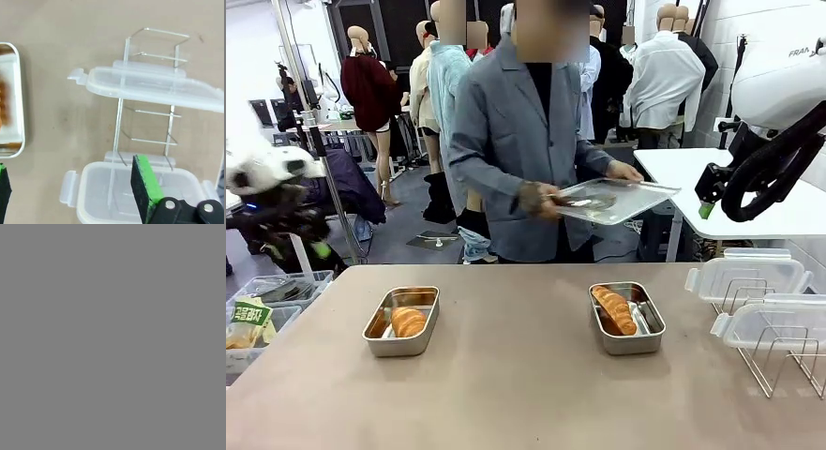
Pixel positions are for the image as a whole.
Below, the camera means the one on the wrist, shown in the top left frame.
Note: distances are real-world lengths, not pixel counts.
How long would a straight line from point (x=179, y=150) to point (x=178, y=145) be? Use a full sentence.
The distance separating point (x=179, y=150) and point (x=178, y=145) is roughly 11mm.
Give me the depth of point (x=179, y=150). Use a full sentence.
The range from the camera to point (x=179, y=150) is 421mm.
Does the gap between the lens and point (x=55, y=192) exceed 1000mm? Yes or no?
No
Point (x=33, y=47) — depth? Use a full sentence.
Measured from the camera, point (x=33, y=47) is 398mm away.
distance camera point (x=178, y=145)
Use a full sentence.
Relative to the camera, point (x=178, y=145) sits at a depth of 421mm.
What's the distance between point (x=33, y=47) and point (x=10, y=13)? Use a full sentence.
A straight line from point (x=33, y=47) to point (x=10, y=13) would be 85mm long.
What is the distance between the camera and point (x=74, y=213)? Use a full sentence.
The range from the camera to point (x=74, y=213) is 413mm.
